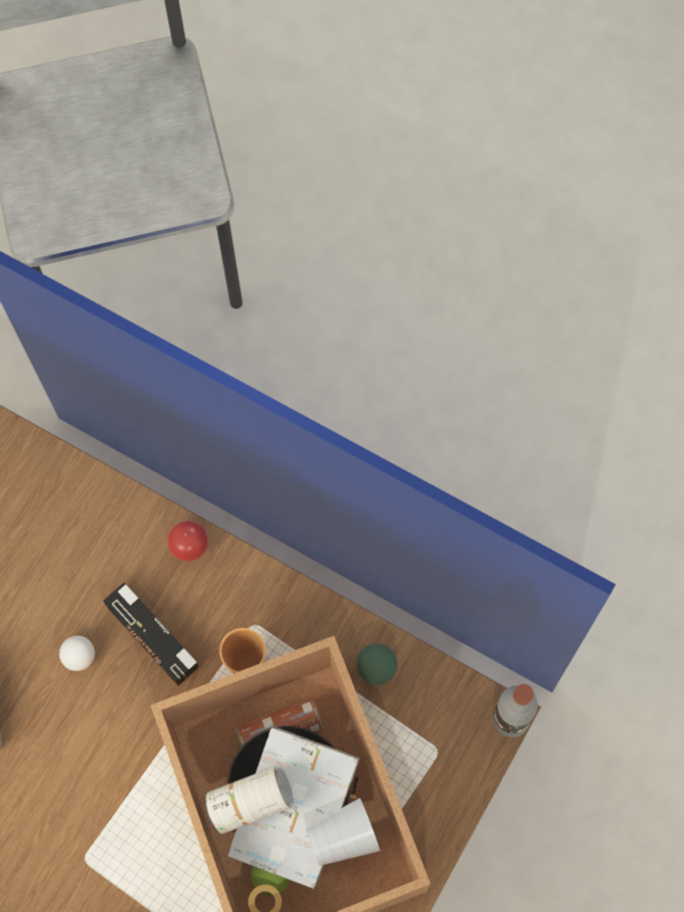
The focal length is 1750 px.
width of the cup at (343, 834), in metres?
0.09 meters
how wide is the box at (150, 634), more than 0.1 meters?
no
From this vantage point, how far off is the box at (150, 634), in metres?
2.83 meters
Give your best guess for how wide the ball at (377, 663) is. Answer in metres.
0.06 meters
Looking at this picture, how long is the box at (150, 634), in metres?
0.19 meters
